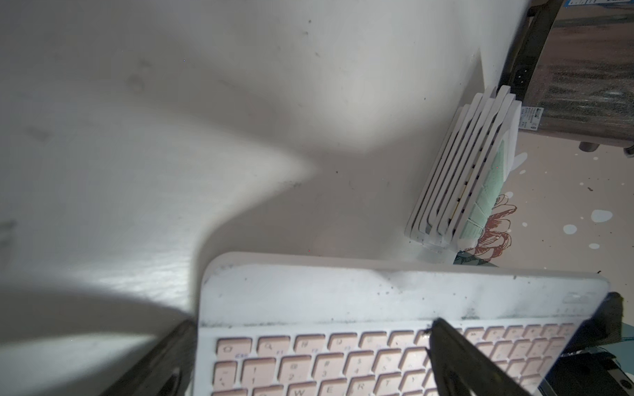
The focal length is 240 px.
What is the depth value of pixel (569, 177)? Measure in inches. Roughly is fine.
25in
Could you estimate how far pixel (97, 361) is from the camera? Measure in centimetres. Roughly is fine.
7cm
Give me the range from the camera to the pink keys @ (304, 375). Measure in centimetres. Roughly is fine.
11cm
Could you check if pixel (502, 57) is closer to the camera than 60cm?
Yes
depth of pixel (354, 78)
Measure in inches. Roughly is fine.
5in
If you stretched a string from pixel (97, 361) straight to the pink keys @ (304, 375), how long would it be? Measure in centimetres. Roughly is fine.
8cm
